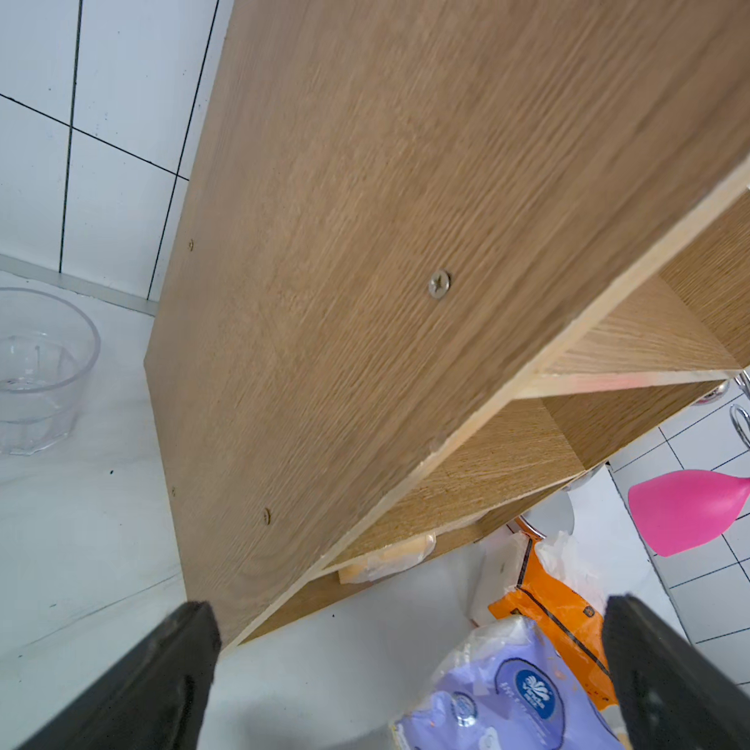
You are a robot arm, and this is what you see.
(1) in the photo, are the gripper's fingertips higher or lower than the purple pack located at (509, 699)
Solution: In the photo, the gripper's fingertips appear higher than the purple pack located at (509, 699).
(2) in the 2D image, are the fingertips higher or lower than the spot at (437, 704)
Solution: In the 2D image, the fingertips appear higher than the spot at (437, 704).
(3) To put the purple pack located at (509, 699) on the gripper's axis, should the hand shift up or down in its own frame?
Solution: For pointing at the purple pack located at (509, 699), the required vertical shift in the gripper frame is down.
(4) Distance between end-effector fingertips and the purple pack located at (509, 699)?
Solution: From the end effector fingertips to the purple pack located at (509, 699) it is 7.5 inches.
